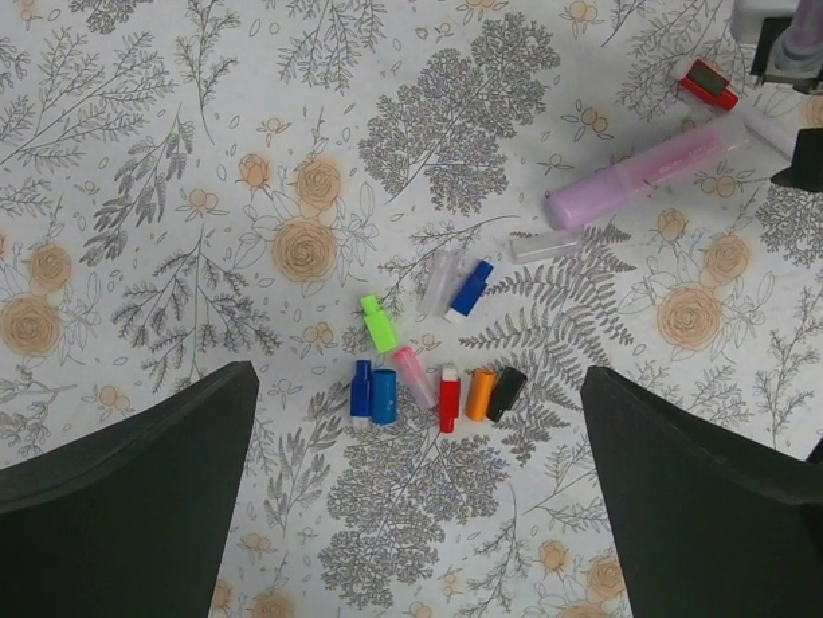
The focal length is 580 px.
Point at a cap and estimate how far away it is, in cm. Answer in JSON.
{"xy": [385, 386], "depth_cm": 34.5}
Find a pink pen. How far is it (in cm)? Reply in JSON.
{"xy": [693, 151], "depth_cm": 32.4}
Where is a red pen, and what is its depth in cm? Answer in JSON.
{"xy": [449, 386], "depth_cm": 34.6}
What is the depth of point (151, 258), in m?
0.354
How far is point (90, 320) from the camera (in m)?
0.359
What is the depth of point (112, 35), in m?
0.339
